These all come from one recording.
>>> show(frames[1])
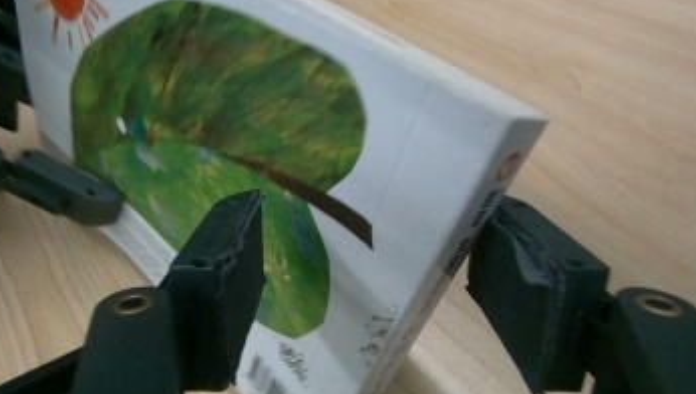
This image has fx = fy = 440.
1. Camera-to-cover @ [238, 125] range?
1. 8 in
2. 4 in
2
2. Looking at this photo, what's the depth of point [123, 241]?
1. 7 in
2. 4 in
1
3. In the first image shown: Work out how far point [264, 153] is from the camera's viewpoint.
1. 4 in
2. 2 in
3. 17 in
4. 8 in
1
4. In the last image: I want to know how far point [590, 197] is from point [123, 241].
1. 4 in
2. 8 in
2
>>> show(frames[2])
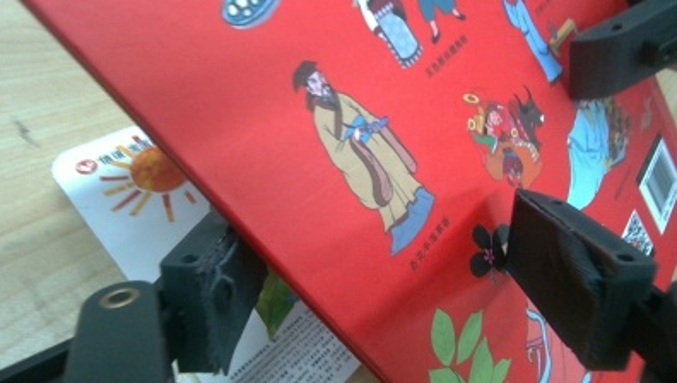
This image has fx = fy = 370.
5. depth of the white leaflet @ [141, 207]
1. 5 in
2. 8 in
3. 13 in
1
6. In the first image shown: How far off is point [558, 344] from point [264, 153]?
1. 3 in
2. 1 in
1
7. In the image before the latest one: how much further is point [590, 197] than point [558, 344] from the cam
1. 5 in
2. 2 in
1
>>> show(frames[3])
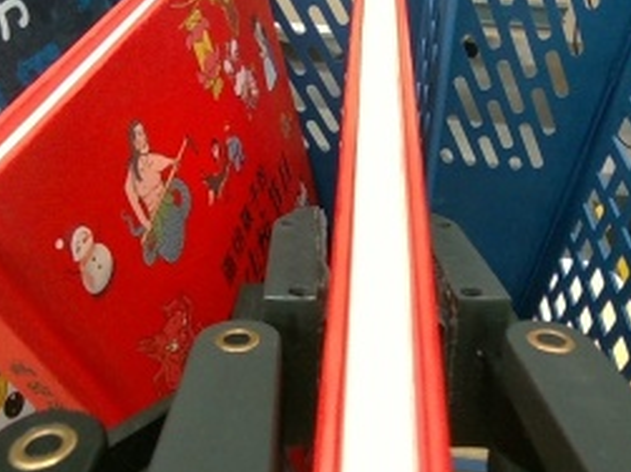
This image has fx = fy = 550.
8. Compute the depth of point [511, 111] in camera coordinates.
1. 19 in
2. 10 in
2
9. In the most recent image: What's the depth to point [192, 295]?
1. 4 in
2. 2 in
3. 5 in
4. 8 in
3
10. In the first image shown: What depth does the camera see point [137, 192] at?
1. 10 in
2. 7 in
2
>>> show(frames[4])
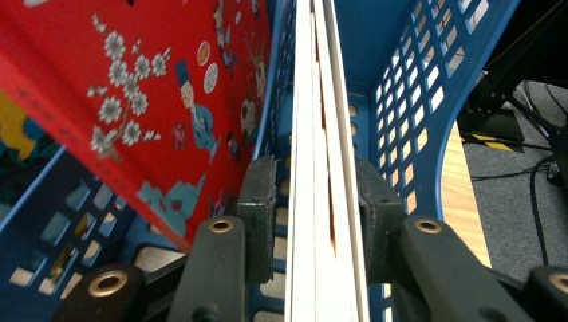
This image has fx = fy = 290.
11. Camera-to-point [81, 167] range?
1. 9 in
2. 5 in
2
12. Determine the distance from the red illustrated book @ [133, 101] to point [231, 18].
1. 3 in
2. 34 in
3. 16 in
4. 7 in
1
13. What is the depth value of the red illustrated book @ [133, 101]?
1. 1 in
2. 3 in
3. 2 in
2
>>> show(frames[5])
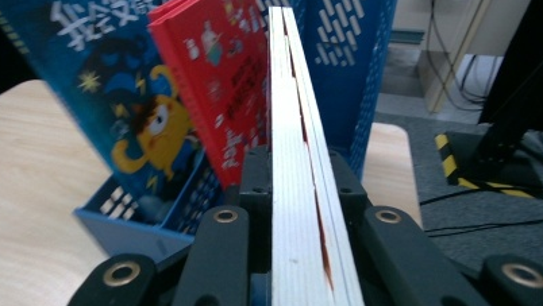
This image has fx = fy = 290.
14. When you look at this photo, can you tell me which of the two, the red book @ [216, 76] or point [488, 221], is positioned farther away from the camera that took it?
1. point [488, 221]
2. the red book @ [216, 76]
1
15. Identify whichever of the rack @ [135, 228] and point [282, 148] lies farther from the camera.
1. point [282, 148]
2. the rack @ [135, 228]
2
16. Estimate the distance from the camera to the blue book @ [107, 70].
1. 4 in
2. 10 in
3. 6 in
2
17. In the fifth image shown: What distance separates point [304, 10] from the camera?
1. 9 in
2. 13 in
2
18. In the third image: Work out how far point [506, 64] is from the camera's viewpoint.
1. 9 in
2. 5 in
1
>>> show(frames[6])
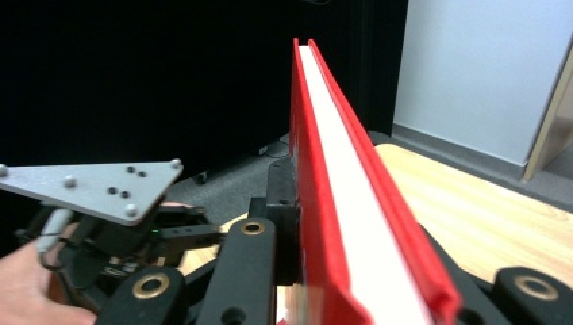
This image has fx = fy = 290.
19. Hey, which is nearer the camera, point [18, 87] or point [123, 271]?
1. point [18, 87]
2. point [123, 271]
2
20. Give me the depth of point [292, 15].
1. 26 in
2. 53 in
2
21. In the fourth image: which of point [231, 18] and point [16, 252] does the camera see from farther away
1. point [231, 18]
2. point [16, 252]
1
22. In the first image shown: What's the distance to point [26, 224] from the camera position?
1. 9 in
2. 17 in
1
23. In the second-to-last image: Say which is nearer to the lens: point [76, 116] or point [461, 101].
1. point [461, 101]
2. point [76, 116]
2
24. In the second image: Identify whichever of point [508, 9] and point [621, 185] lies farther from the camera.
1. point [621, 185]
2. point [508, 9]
1
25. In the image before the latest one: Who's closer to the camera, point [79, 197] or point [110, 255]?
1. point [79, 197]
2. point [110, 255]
2
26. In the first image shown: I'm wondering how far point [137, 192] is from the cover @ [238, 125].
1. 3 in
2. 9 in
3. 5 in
1
